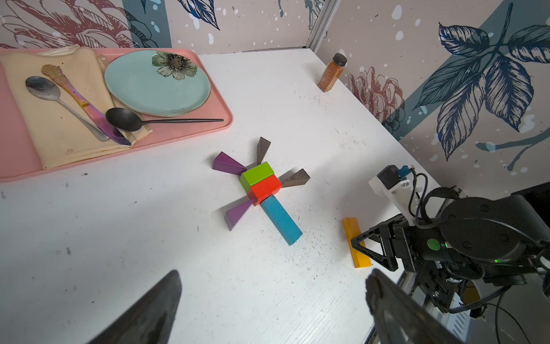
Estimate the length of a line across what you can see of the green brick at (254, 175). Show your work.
True size ≈ 6.5 cm
Edges: (242, 185), (269, 165)
Apparent size = √((269 - 242)² + (185 - 165)²) = 34 px
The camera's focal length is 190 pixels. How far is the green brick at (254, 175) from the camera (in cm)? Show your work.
Depth = focal length × true size / apparent size = 190 × 6.5 / 34 = 36.3 cm
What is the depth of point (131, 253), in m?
0.273
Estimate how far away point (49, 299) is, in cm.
22.6
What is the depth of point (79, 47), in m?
0.394
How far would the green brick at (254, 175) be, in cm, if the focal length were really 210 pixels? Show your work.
Depth = focal length × true size / apparent size = 210 × 6.5 / 34 = 40.1 cm
